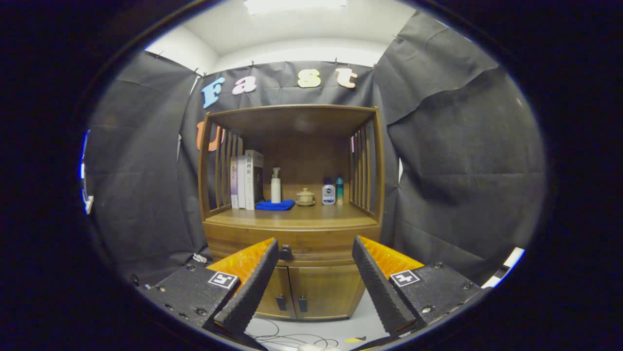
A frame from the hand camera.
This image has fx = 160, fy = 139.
Distance between the small lidded pot at pixel column 305, row 197 and the blue cloth at pixel column 275, row 205 please
Answer in centimeters.
=> About 14.6 centimeters apart.
Distance of the blue cloth at pixel column 275, row 205 from camera < 30 centimeters?
=> No
Measure how far the white pump bottle at pixel column 276, row 186 and the small dark knob at pixel column 285, row 252 are from each other. Answer in centimeters.
=> approx 41.9 centimeters
Report the depth value at the white pump bottle at pixel column 276, row 186. Answer in centimeters.
=> About 73.0 centimeters.
Estimate the camera's range to the wooden cabinet at pixel column 292, row 229. Answer in centimeters.
=> Roughly 41.4 centimeters from the viewpoint.
